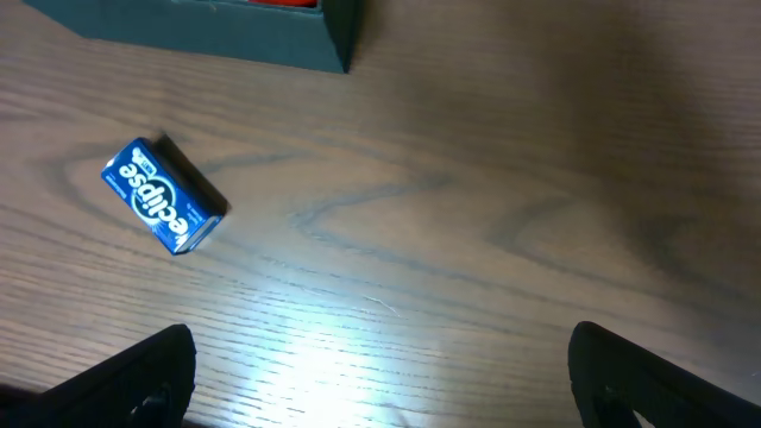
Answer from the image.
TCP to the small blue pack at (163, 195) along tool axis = 161 mm.
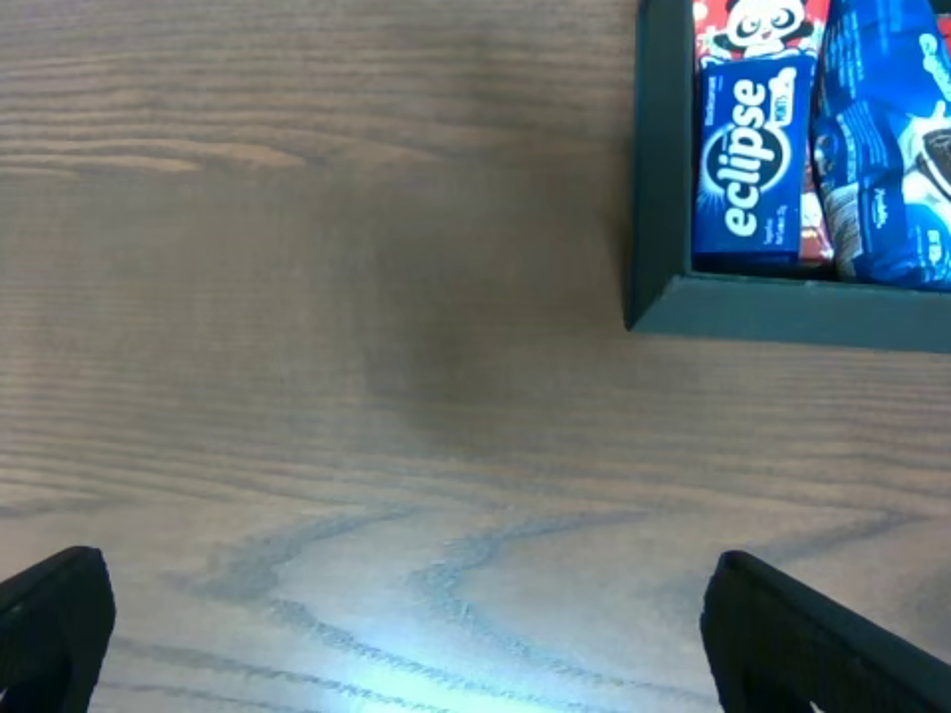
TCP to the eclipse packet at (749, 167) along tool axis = 181 mm.
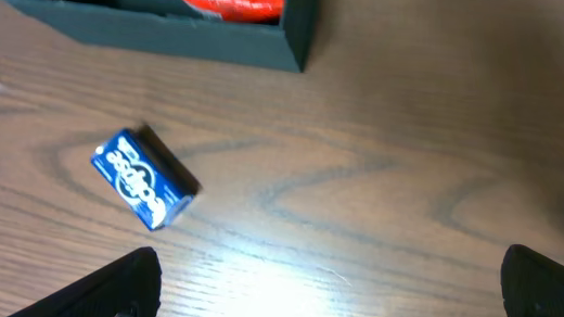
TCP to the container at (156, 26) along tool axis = 179 mm.
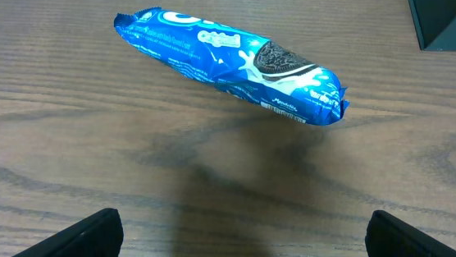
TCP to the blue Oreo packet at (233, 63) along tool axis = 123 mm.
